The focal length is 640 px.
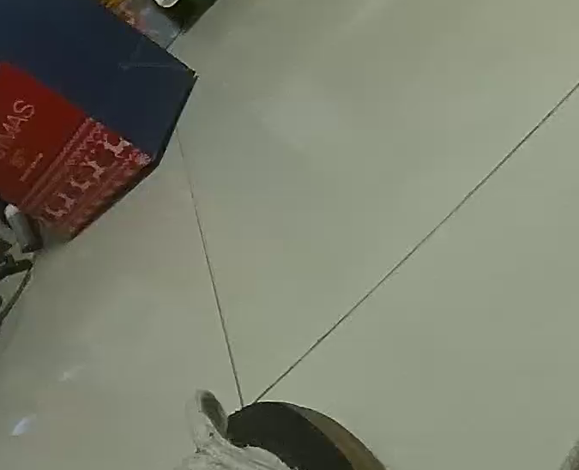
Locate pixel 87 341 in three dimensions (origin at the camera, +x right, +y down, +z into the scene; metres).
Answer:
(-0.186, 0.096, 0.561)

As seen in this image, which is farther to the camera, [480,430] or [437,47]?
[437,47]

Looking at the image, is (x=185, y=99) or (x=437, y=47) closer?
(x=437, y=47)

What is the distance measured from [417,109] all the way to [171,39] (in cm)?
83.8

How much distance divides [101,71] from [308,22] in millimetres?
249

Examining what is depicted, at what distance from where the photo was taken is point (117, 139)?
68.1cm

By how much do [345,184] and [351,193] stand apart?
0.011m

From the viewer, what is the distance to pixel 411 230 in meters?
0.304

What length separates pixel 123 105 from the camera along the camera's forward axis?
702 millimetres

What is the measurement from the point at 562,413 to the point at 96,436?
345mm

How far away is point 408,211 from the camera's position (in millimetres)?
314

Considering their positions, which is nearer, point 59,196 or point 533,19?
point 533,19

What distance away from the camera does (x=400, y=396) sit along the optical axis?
246 mm

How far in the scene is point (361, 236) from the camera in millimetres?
332

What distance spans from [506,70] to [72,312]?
0.500m

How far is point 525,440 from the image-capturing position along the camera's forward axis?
19.3 cm

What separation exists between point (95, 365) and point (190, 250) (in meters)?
0.129

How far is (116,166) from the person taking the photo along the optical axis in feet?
2.336

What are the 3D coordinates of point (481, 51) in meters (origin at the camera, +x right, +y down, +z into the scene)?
(0.112, -0.110, 0.352)

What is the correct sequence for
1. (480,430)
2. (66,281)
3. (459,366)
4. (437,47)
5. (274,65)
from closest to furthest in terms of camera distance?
(480,430) < (459,366) < (437,47) < (274,65) < (66,281)

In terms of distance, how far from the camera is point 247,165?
19.85 inches

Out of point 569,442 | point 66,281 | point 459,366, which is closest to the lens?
point 569,442

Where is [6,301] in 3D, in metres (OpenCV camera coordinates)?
(-0.461, 0.098, 0.966)
